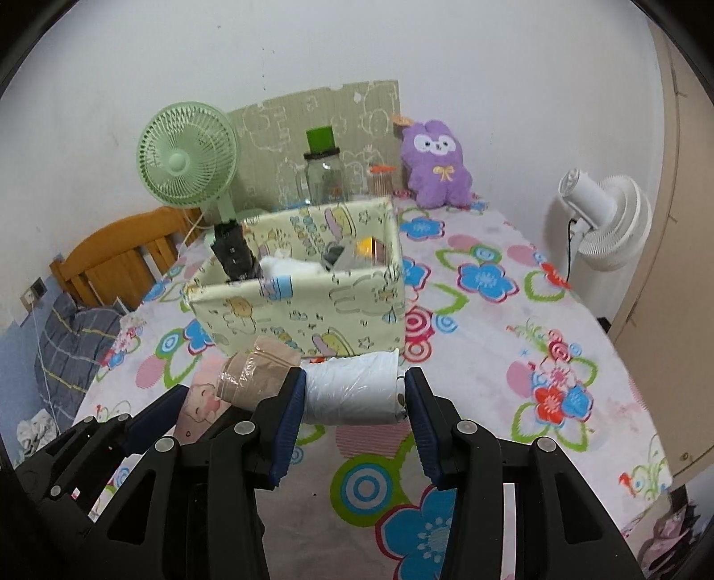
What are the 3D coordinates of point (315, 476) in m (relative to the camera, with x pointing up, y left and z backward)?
(-0.128, 0.030, -0.177)

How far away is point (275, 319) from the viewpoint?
0.229 m

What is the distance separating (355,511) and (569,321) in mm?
290

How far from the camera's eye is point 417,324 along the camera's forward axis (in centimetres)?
28.2

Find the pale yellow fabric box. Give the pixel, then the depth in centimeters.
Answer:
[313,308], 22.0 centimeters

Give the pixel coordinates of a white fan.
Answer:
(612,228)

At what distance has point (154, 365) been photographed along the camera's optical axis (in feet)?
0.944

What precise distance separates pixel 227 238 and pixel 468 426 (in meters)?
0.221

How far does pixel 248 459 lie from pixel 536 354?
26.2 cm

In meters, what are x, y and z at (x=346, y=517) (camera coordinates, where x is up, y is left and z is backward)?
(-0.147, 0.006, -0.150)

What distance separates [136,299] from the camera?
31.28 inches

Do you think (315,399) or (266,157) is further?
(266,157)

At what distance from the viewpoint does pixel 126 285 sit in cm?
75.5

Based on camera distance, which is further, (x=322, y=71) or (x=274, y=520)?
(x=322, y=71)

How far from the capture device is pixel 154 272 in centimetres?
75.8

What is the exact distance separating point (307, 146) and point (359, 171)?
14.1 cm

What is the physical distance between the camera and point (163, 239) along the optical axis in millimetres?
660

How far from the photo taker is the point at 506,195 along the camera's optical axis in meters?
0.632

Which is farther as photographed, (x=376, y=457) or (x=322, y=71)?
(x=322, y=71)
